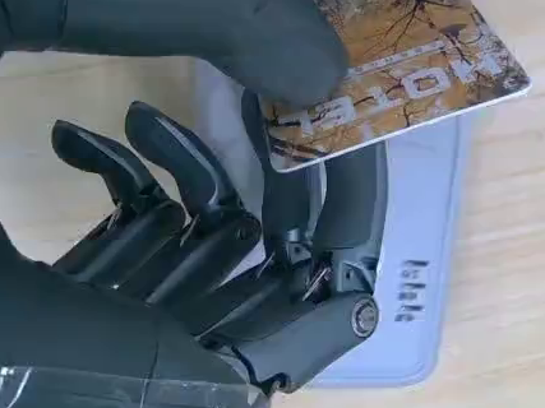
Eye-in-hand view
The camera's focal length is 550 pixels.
Operator: nearer the camera? the surface at (181, 74) or the surface at (301, 249)
Use a full sentence.
Robot: Comparing the surface at (181, 74) with the surface at (301, 249), the nearer to the camera is the surface at (301, 249).
Operator: Tell me the distance from the viewpoint to the surface at (183, 100). (in mm) Use a full sentence.
Robot: The camera depth at the surface at (183, 100) is 194 mm.
Operator: For this image, determine the depth of the surface at (488, 135). (in mm) Use a full sentence.
Robot: From the lens, the surface at (488, 135) is about 191 mm away.
Operator: Taking 400 mm as the threshold, is the surface at (484, 199) beyond it from the camera? Answer yes or no.
Robot: no
